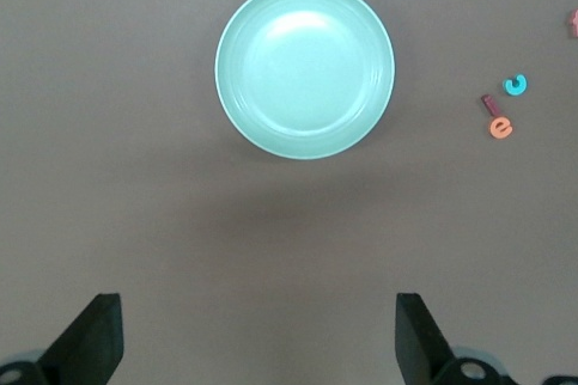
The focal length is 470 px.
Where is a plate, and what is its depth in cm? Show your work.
Location: (305, 60)
Edge pixels: (216, 69), (394, 69)
Apparent size = 394 - 216 = 178 px
Real size ≈ 19.6 cm
Depth = focal length * real size / apparent size = 470 * 19.6 / 178 = 51.8 cm
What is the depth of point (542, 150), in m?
0.558
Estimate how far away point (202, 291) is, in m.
0.585
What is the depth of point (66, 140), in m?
0.543
